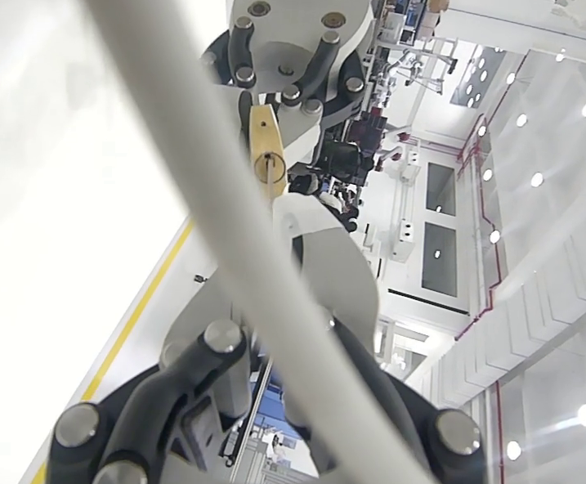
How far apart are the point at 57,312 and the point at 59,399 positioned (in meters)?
0.110

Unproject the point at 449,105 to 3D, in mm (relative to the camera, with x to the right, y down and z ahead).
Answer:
(2426, -2042, 6010)

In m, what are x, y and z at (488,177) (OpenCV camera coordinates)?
(3.090, -0.993, 6.273)

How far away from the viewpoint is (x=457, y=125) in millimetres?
6114

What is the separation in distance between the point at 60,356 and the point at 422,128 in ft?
21.368

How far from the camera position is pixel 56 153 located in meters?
0.311

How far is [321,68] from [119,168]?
297mm

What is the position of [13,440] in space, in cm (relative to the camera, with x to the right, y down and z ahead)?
(-26.2, 19.0, 34.6)

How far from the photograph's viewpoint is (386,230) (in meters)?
5.916

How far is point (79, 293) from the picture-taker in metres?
0.399

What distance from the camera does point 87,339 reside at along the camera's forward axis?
43.3 cm

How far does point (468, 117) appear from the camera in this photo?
6.059 meters

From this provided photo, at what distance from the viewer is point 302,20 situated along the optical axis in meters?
0.201

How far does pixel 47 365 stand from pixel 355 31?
40.0 centimetres

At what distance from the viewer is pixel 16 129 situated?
0.265 m

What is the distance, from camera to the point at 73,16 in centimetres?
28.7

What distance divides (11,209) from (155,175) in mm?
227
